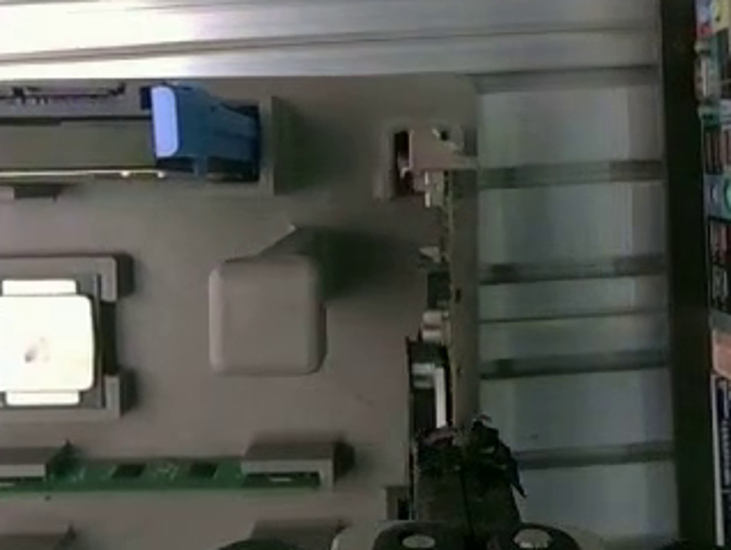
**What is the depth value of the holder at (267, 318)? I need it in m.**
0.233 meters

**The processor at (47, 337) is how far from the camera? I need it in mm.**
362 millimeters

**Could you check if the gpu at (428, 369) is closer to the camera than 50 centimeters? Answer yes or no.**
yes

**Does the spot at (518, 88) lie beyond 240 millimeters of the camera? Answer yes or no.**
yes

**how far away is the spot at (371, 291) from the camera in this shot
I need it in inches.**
14.7 inches

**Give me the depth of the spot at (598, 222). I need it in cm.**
37.4 centimeters

